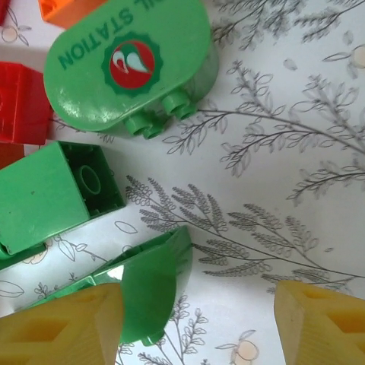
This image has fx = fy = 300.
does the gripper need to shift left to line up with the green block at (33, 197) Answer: yes
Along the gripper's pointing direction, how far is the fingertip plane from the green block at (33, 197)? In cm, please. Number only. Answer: 2.8
